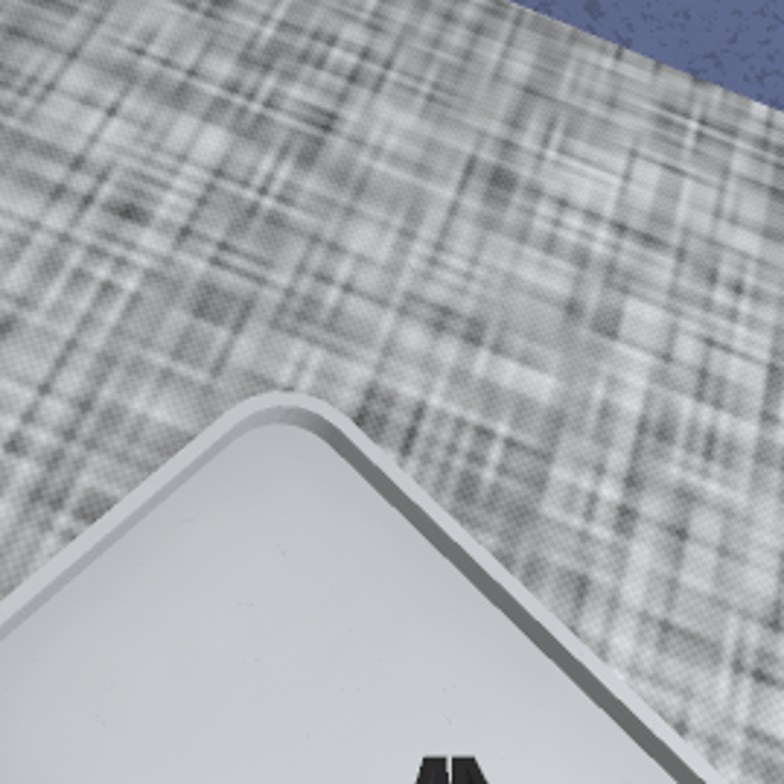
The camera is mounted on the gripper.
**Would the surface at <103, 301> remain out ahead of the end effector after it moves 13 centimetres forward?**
yep

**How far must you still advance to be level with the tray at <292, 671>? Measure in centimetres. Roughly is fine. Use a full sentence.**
The along-axis distance from the fingertips to the tray at <292, 671> works out to 9 centimetres.

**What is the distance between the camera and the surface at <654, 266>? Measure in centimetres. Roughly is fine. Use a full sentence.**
The image puts the surface at <654, 266> at a depth of 34 centimetres.

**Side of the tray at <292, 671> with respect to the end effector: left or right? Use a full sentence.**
With respect to the fingers, the tray at <292, 671> is located on the left.

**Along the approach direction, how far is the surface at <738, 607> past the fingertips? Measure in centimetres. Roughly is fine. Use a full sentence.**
In the pointing direction, the distance still to close between the jaws and the surface at <738, 607> is 13 centimetres.

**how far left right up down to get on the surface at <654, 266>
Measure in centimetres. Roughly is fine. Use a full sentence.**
The alignment correction needed for the surface at <654, 266> in the tool frame is 8 centimetres to the right and 1 centimetre up.

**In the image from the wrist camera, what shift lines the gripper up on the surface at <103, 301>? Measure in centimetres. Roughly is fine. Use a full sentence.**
The in-plane displacement between the gripper axis and the surface at <103, 301> amounts to 9 centimetres to the left and 1 centimetre up.

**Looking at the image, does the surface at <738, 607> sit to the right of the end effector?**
yep

